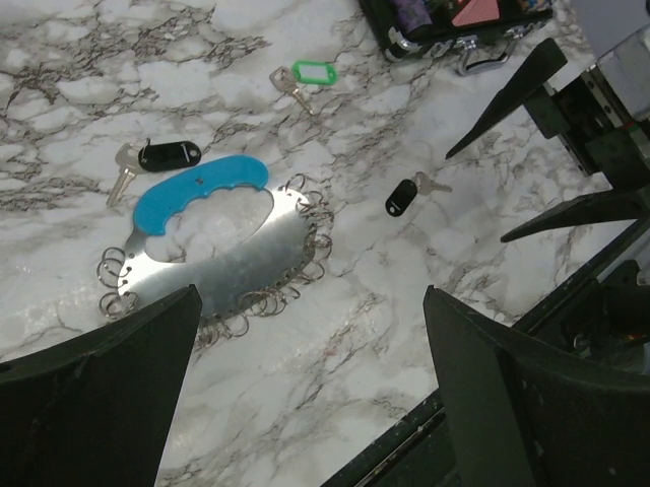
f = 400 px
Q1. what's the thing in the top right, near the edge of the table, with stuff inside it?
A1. it's a small open black case with metal corners and a handle.

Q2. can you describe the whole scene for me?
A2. a white and grey marble-look surface is seen from above, with dark gripper fingers at the bottom corners and a second robot gripper on the right. a curved metal plate with a blue grip and lots of small rings lies on the left, and a few keys with plastic tags are scattered around it. part of an open black case shows at the top.

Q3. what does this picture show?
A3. a robot's wrist view of a marble-patterned surface with some tagged keys, a blue-handled metal key holder with rings, and another gripper reaching in from the right.

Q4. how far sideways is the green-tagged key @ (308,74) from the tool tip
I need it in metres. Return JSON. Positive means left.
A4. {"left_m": 0.013}

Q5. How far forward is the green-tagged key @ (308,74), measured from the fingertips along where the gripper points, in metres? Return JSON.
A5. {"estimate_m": 0.298}

